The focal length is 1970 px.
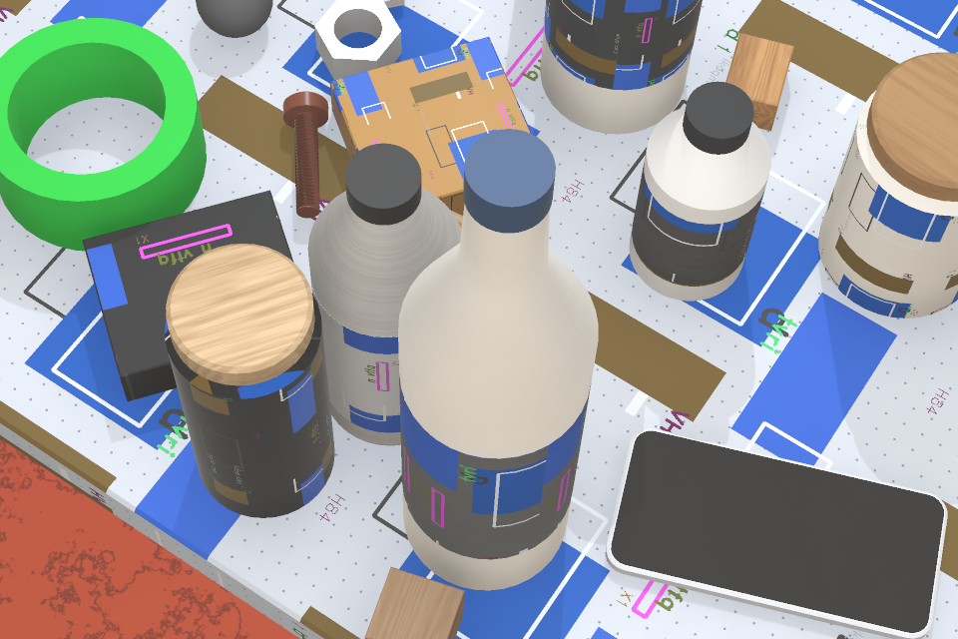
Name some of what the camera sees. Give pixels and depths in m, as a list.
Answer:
- bottle (372, 282): 0.799 m
- jar (251, 378): 0.777 m

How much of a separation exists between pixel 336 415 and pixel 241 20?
8.67 inches

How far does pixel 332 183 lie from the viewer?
990 millimetres

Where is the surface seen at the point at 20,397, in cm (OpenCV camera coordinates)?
(-21.7, 3.7, 93.2)

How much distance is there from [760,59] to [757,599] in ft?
0.931

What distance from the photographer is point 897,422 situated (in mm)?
936

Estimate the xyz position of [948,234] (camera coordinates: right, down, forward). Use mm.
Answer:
(211, -38, 883)

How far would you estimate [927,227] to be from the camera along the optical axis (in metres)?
0.880

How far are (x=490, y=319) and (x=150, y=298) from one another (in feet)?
0.914

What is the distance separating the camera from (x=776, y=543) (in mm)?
898

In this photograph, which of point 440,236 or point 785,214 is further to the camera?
point 785,214

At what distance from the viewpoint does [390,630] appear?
848 mm

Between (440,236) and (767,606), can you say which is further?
(767,606)

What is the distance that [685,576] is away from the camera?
35.02 inches

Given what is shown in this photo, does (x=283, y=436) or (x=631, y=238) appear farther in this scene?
(x=631, y=238)

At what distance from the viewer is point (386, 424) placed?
0.904 meters

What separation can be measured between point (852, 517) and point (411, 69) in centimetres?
31.1

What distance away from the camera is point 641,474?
0.912 m
